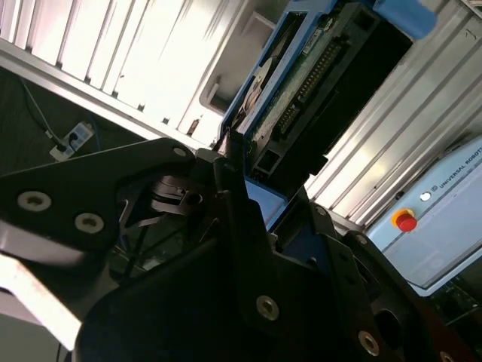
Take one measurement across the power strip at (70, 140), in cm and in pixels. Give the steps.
Real size ≈ 7.4 cm
Edge pixels: (66, 136), (79, 148)
Apparent size = √((79 − 66)² + (148 − 136)²) = 18 px
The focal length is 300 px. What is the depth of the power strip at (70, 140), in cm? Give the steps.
Distance from the camera = focal length × real size ÷ apparent size = 300 × 7.4 ÷ 18 = 123.3 cm
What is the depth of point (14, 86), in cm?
121.8
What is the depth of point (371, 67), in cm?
11.4
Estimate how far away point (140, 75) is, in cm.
41.6
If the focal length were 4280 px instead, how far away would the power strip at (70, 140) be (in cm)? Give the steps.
Distance from the camera = focal length × real size ÷ apparent size = 4280 × 7.4 ÷ 18 = 1759.6 cm
